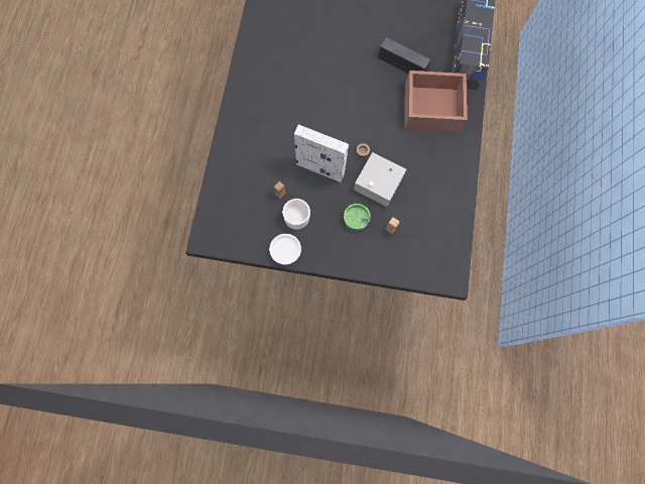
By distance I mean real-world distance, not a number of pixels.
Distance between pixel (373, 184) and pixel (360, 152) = 10 cm
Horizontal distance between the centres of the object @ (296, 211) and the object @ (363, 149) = 22 cm
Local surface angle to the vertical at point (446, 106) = 90°
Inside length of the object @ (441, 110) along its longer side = 11 cm
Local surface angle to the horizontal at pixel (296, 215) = 0°
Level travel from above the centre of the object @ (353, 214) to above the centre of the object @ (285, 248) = 17 cm
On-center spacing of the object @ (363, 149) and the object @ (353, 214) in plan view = 16 cm
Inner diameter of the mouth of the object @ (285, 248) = 6 cm
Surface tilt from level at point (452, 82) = 90°
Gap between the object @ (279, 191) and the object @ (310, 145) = 7 cm
